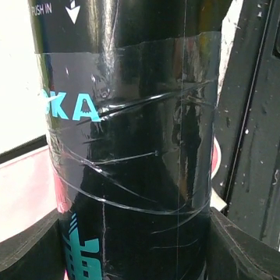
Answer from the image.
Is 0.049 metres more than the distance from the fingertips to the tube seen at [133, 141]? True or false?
false
